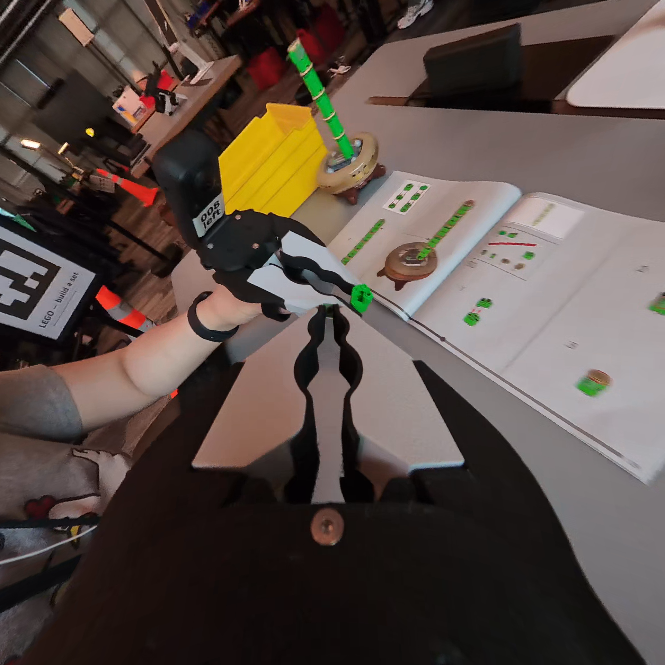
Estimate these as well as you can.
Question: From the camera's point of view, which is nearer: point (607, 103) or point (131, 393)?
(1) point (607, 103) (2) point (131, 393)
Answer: 1

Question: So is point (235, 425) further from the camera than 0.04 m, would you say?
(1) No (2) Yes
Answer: 2

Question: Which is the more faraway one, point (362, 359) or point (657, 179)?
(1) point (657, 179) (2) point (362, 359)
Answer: 1

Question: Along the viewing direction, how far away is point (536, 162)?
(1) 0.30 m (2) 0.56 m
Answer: 1

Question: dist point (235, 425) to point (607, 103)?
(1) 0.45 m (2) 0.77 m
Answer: 1

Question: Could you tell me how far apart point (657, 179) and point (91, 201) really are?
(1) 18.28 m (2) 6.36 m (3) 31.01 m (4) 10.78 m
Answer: 2

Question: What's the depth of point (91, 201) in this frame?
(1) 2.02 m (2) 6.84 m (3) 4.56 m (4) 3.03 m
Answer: 3

